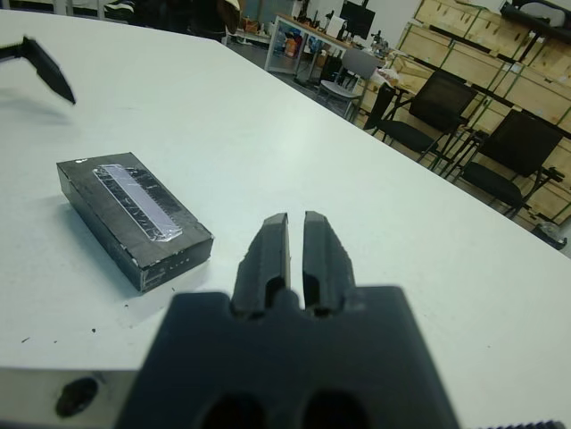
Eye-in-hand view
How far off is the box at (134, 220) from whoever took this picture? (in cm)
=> 18.8 cm
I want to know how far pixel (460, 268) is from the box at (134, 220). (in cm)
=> 35.3 cm
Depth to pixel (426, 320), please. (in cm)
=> 24.3 cm
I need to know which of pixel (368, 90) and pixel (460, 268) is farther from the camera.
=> pixel (368, 90)
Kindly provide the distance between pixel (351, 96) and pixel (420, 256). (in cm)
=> 245.0 cm
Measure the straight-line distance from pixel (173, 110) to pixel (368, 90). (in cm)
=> 258.1 cm
